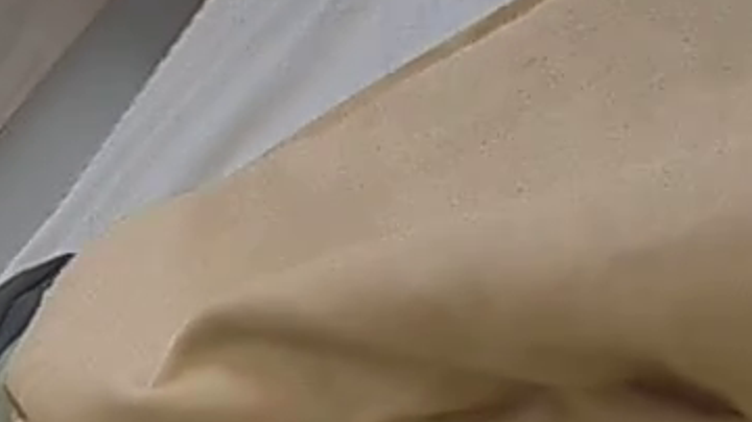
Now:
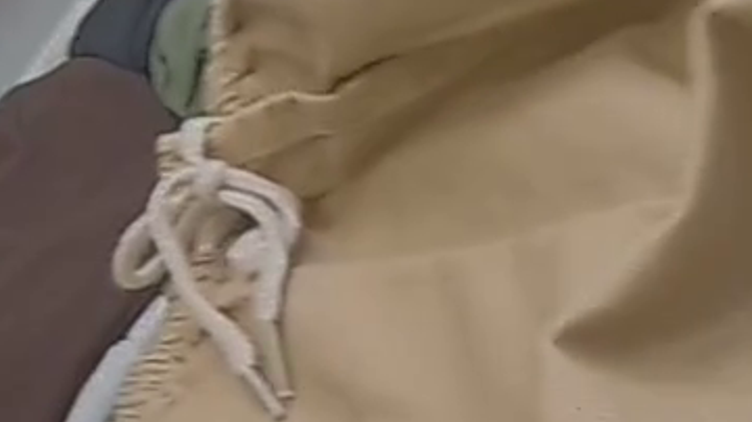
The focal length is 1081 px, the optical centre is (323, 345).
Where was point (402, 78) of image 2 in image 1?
out of view
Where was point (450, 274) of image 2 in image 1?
out of view
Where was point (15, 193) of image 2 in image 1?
out of view
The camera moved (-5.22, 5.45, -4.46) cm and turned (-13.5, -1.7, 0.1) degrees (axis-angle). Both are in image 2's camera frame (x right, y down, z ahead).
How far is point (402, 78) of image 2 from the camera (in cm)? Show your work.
Match in image 1: out of view, so can't triangulate
Depth by eye ≈ 29.2 cm
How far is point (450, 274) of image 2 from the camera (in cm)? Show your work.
Match in image 1: out of view, so can't triangulate
Depth by eye ≈ 25.4 cm
